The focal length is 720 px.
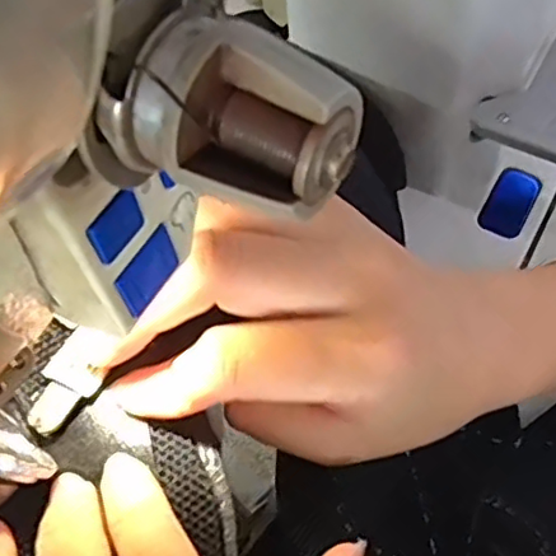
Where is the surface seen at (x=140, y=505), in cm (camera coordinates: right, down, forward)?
(-3.3, 5.7, 18.5)

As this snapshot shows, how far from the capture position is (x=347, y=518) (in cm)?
23.9

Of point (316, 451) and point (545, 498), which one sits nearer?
point (316, 451)

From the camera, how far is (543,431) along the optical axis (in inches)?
13.18

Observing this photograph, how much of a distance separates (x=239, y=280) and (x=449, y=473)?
15.0cm

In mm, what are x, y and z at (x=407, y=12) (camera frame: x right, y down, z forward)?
(65, -131, 346)

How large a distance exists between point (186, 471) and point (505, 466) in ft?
0.624

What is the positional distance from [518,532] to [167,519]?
0.199 meters

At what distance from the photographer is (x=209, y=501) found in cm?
19.8

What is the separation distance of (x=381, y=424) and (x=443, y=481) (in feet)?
0.299

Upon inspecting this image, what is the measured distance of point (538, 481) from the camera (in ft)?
1.064

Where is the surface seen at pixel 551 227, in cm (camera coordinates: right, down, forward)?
(17.5, -3.3, 43.5)

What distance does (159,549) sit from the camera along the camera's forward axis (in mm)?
173

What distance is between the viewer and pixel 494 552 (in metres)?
0.308

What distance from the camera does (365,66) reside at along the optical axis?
1.278ft

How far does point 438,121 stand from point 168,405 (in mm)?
262

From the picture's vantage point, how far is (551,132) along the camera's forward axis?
35.3 centimetres

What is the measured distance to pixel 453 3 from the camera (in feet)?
1.080

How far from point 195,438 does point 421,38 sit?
0.797 feet
